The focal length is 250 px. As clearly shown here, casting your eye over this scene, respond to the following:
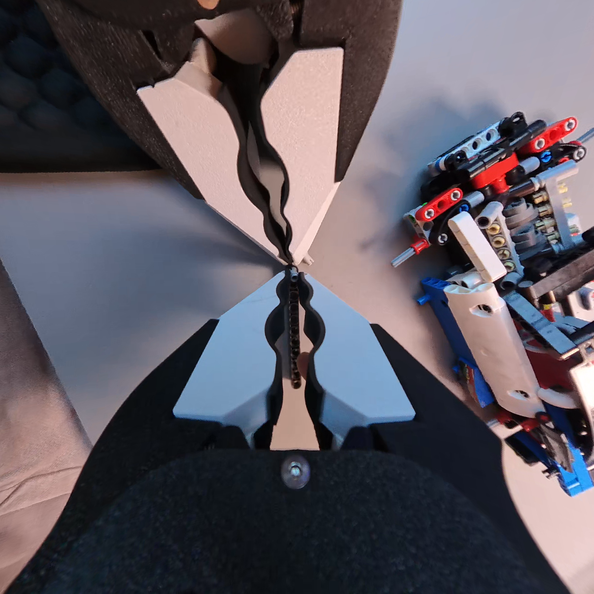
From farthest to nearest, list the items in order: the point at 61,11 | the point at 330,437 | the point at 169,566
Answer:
the point at 330,437
the point at 61,11
the point at 169,566

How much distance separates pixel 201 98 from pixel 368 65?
5.0 centimetres

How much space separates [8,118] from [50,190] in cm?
3.5

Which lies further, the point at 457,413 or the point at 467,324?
the point at 467,324

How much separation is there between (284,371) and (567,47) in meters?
0.258

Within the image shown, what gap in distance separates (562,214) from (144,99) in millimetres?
194

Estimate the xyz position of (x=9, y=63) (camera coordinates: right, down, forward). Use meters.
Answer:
(-0.127, -0.103, 0.110)

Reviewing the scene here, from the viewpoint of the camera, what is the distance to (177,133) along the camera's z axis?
86mm

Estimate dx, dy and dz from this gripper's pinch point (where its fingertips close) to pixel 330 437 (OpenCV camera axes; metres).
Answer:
(0.026, 0.124, 0.042)

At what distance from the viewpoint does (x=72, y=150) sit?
12.2 cm

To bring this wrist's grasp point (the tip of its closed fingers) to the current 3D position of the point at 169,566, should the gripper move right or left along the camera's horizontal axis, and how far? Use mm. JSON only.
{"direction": "left", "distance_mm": 20}

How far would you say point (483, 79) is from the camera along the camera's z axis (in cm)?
14.3

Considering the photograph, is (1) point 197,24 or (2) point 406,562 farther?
(1) point 197,24

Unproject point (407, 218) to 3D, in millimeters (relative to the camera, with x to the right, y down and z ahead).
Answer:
(68, -48, 152)

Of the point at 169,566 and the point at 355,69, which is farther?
the point at 355,69

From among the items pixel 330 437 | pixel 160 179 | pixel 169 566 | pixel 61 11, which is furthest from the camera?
pixel 330 437

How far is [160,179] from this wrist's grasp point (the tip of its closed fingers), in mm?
96

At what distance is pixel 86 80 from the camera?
7.4cm

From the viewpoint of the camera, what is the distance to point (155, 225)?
151 millimetres

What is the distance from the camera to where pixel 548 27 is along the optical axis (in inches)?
5.43

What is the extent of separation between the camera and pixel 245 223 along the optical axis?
0.119 meters

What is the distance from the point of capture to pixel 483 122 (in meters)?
0.149

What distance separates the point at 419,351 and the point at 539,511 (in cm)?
22.9

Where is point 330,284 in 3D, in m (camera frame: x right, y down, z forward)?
(0.023, -0.009, 0.169)

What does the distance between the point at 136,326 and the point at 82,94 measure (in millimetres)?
125

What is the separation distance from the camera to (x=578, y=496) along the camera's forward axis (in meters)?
0.242

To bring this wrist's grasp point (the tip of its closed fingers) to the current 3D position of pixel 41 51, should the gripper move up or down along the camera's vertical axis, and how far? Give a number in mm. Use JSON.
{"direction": "up", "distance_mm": 93}
